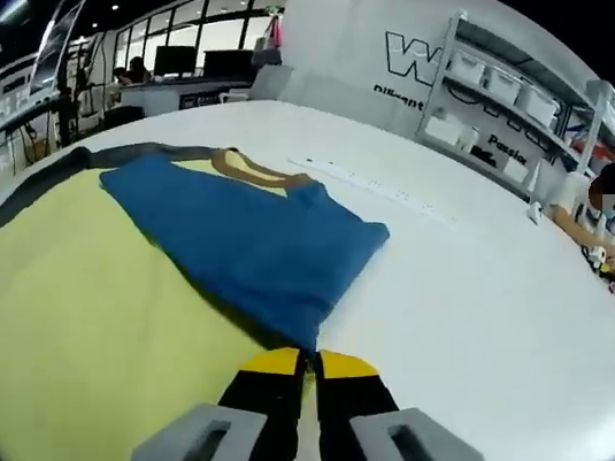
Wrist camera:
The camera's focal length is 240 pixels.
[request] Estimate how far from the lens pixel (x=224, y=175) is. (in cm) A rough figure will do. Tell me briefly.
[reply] Around 26 centimetres.
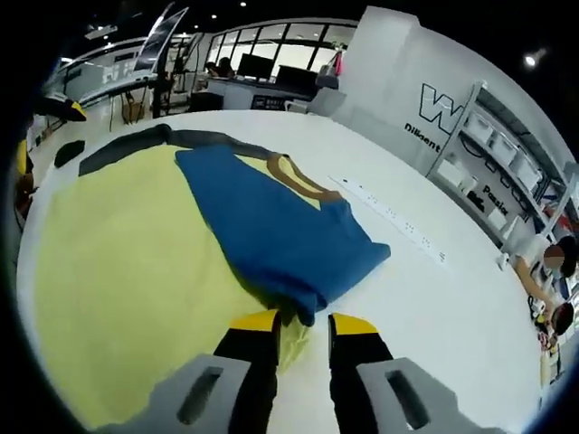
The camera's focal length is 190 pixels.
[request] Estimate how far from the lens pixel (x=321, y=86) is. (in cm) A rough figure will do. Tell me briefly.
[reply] Around 191 centimetres.
